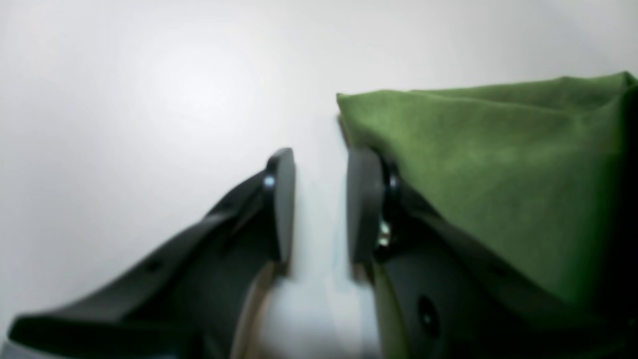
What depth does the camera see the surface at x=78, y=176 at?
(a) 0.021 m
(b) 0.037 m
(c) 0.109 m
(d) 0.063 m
c
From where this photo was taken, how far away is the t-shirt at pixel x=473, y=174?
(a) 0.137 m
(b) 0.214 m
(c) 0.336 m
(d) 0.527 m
a
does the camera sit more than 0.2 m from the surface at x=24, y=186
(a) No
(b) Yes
a
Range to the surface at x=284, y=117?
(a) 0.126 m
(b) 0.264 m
a
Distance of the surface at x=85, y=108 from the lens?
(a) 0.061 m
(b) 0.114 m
b
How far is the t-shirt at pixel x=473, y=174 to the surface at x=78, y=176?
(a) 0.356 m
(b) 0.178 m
b
